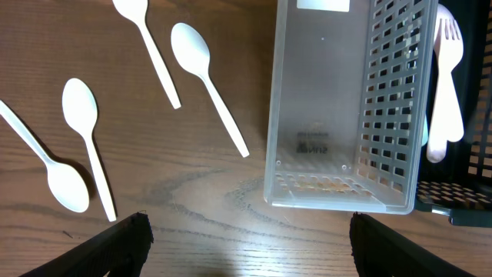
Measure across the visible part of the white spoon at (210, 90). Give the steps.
Actual size ~ 16.7 cm
Opposite edges: (177, 24), (243, 156)
Apparent size = sqrt((243 - 177)**2 + (156 - 24)**2) = 148 px
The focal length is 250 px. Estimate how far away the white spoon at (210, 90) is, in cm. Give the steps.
Depth = focal length * actual size / apparent size = 250 * 16.7 / 148 = 28.2 cm
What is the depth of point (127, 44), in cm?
27.9
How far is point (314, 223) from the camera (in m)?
0.301
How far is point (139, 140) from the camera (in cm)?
28.7
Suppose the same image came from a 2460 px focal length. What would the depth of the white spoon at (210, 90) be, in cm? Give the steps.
Depth = focal length * actual size / apparent size = 2460 * 16.7 / 148 = 277.6 cm
